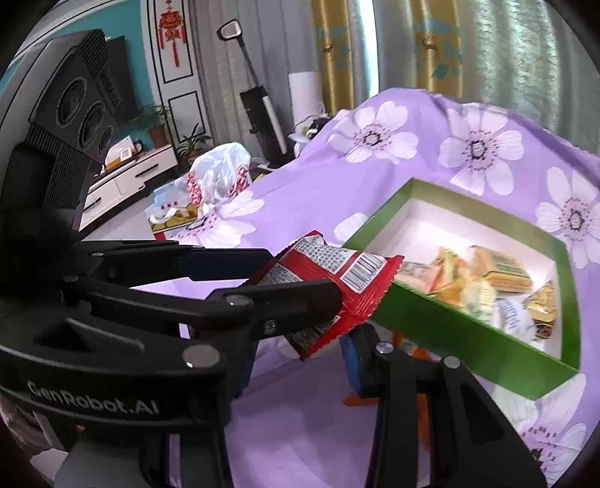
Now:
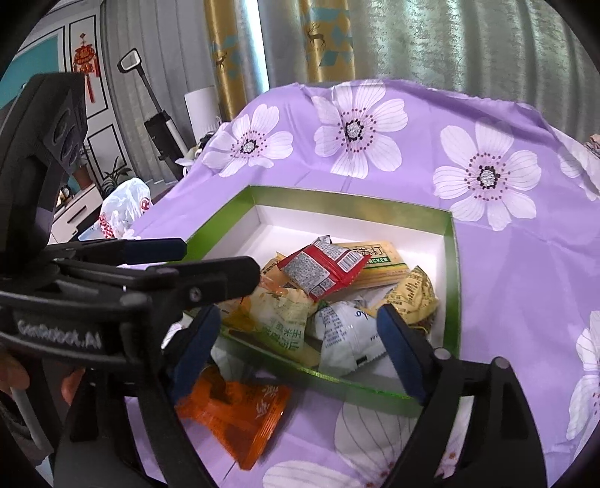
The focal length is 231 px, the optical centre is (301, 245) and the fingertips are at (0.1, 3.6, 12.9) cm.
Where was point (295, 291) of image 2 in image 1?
[481, 280]
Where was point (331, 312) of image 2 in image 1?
[508, 303]
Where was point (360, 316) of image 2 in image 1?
[524, 309]
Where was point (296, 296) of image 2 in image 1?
[485, 285]
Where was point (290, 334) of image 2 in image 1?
[483, 313]
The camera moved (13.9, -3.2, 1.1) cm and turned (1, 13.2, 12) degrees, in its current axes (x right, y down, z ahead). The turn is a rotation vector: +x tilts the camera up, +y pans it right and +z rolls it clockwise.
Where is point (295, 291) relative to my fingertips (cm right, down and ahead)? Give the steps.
In image 1: (481, 280)
Lens distortion: too large to triangulate
Depth ≈ 19.4 cm
Right of the camera = (x − centre x) × depth / focal length = (295 − 301) × 19.4 / 231 = -0.5 cm
Down from the camera = (y − centre y) × depth / focal length = (291 − 245) × 19.4 / 231 = 3.9 cm
From the fingertips = (right, down, depth) − fingertips = (-0.5, 3.9, 19.4) − (0.1, 3.6, 12.9) = (-0.6, 0.3, 6.5) cm
Between the fingers? no
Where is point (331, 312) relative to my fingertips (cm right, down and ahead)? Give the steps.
In image 1: (508, 303)
Lens distortion: too large to triangulate
Depth ≈ 17.2 cm
Right of the camera ≈ 2.4 cm
Down from the camera ≈ 5.2 cm
From the fingertips = (right, down, depth) − fingertips = (2.4, 5.2, 17.2) − (0.1, 3.6, 12.9) = (2.3, 1.6, 4.3) cm
Between the fingers? no
